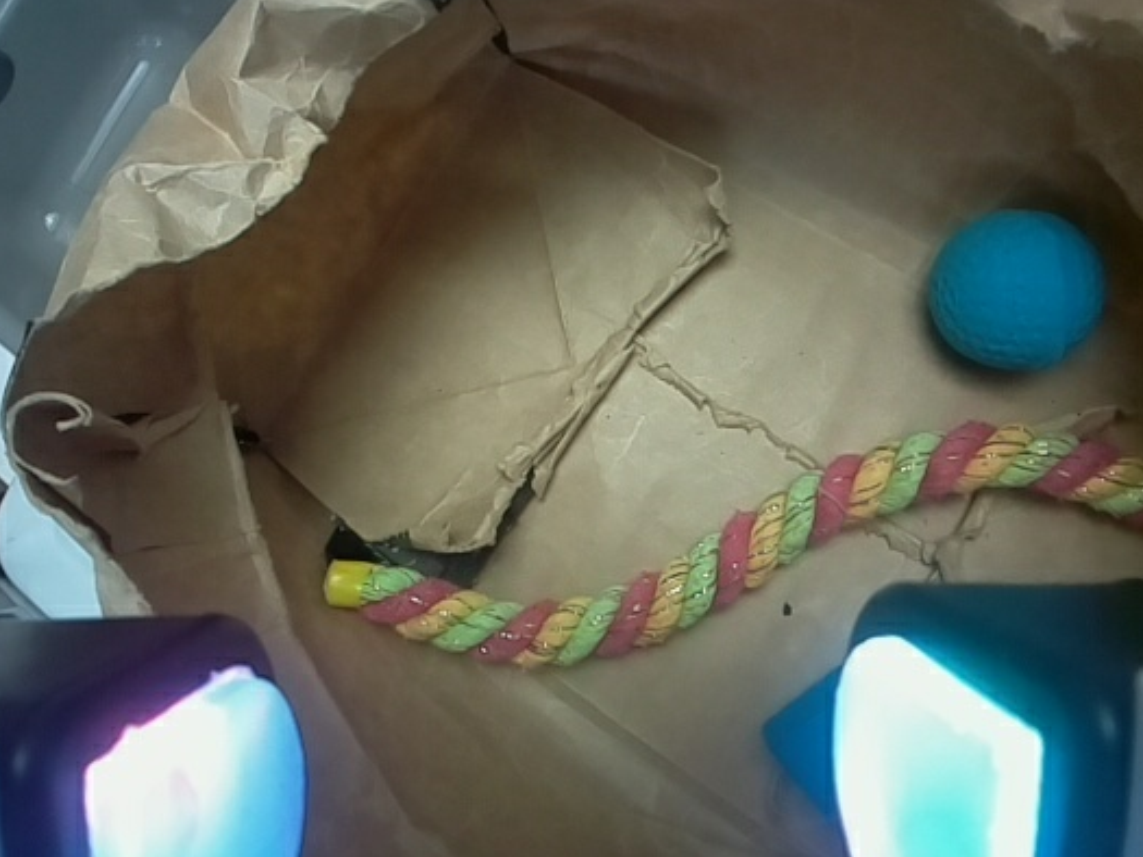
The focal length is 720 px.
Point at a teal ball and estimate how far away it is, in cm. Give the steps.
Position in the image: (1015, 288)
Edge pixels: (926, 290), (1107, 290)
Size in the image = 1107 - 926 = 181 px
True size: about 4.0 cm
Depth = focal length * true size / size in the image = 720 * 4.0 / 181 = 15.9 cm
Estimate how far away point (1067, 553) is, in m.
0.18
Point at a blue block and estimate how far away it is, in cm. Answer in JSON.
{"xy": [797, 738], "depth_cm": 17.5}
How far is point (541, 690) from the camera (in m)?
0.21
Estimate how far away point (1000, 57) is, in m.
0.15
